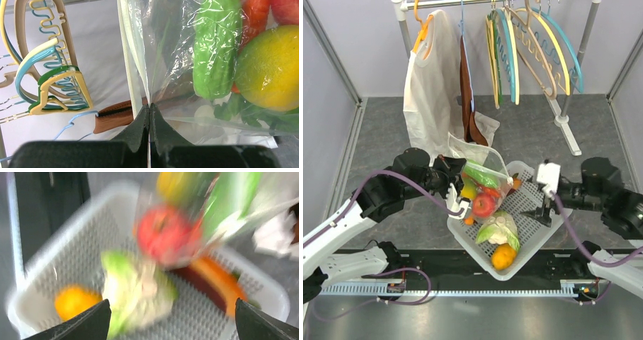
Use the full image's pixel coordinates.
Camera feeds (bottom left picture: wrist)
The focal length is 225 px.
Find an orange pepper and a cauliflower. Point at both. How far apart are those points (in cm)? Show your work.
Orange pepper: at (76, 301), depth ≈ 32.9 cm
Cauliflower: at (139, 291), depth ≈ 33.1 cm
Difference in the image plane ≈ 9.4 cm
Depth difference = 33.1 - 32.9 = 0.2 cm
Distance = sqrt(difference in the image plane^2 + depth difference^2) = sqrt(9.4^2 + 0.2^2) = 9.4 cm
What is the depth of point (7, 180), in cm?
42.6
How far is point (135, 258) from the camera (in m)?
0.350
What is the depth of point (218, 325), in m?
0.431
